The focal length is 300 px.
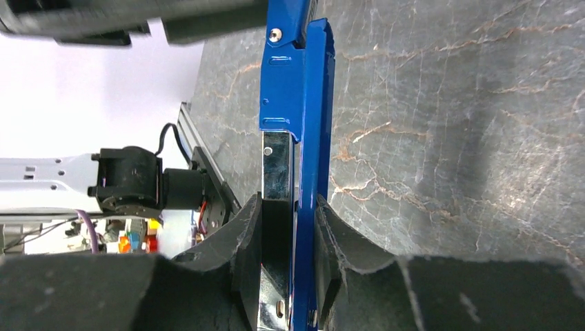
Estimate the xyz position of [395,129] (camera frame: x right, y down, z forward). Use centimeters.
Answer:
(6.5, -2.3, 18.5)

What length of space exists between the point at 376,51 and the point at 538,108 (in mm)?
106

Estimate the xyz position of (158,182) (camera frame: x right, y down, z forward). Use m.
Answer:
(-0.181, 0.022, 0.406)

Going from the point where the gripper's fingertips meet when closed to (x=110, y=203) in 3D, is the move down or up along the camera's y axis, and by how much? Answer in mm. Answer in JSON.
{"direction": "down", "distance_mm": 29}

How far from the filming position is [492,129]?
0.139m

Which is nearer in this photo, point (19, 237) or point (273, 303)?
point (273, 303)

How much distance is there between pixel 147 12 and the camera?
0.334ft

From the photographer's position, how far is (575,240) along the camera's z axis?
11.2 centimetres

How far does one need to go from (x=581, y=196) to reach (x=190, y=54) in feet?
2.223

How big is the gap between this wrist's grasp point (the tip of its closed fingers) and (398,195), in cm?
7.3

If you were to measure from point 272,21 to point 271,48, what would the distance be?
0.012m

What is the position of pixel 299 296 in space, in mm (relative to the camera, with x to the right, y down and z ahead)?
(3, 53, 122)

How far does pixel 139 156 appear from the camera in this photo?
1.285 feet

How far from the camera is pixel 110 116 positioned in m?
0.634

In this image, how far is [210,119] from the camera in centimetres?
50.5

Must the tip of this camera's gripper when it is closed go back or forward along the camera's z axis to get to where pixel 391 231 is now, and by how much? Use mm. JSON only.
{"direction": "forward", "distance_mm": 32}

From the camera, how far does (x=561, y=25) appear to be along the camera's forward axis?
12.1 cm

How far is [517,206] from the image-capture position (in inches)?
5.04

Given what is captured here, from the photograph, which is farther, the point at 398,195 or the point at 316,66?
the point at 398,195

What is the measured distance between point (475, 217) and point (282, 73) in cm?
11.3

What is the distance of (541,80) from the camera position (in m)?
0.125

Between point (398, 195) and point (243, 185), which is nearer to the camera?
point (398, 195)

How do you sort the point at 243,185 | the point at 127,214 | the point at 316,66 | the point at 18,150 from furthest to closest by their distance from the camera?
1. the point at 18,150
2. the point at 127,214
3. the point at 243,185
4. the point at 316,66

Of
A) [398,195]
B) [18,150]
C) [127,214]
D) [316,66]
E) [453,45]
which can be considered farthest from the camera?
[18,150]

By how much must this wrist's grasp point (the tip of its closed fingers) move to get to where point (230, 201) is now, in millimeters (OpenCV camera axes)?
(-78, 30, 245)

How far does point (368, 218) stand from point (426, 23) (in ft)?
0.407

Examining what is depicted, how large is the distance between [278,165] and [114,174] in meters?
0.324
